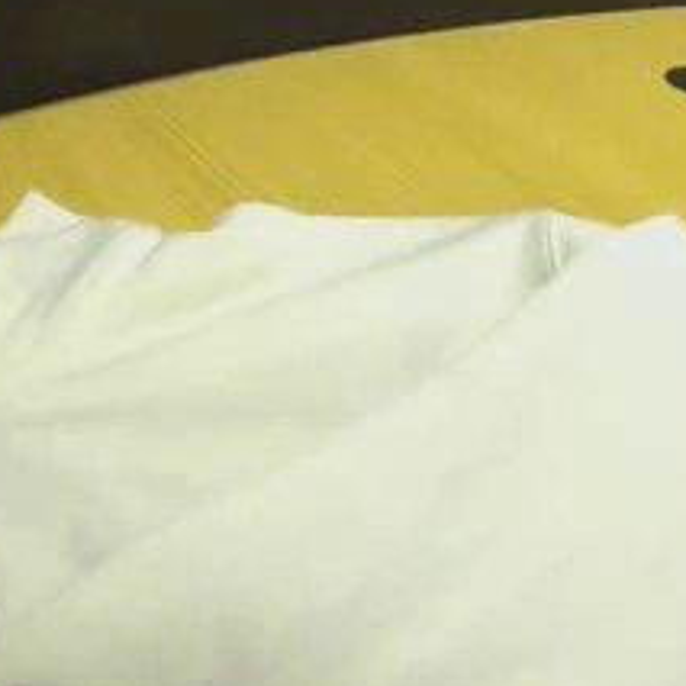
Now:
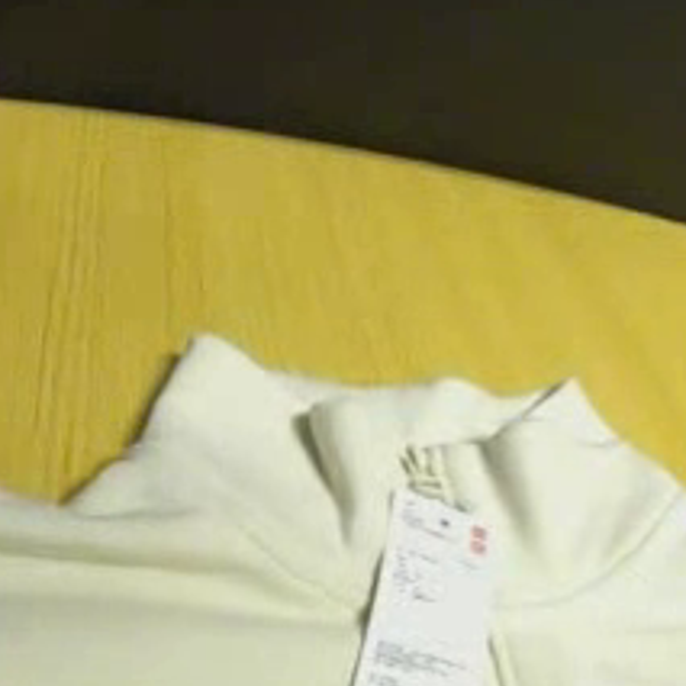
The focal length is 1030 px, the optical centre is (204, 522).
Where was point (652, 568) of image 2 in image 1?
[96, 311]
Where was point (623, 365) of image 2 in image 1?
[129, 166]
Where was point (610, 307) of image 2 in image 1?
[124, 127]
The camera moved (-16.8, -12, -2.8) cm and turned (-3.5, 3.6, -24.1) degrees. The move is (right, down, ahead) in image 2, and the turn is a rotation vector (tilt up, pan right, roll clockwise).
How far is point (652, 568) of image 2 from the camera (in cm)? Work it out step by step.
Match in image 1: (96, 311)
Lens distortion: too large to triangulate
Estimated depth: about 33.0 cm
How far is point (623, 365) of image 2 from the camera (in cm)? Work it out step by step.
Match in image 1: (129, 166)
Lens distortion: too large to triangulate
Estimated depth: about 43.5 cm
